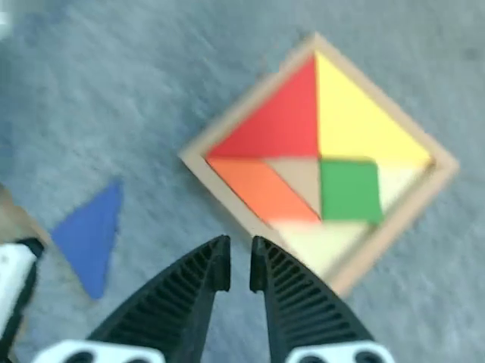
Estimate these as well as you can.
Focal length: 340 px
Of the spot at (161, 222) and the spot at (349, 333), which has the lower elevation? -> The spot at (161, 222).
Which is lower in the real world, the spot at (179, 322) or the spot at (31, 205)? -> The spot at (31, 205).
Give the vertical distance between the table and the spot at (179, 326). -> 11.5 cm.
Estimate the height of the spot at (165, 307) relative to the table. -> 10.9 cm.
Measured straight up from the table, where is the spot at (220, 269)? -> 8.6 cm.
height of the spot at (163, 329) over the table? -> 11.6 cm.
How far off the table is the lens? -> 20.5 cm.
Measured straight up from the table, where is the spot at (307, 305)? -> 10.9 cm.
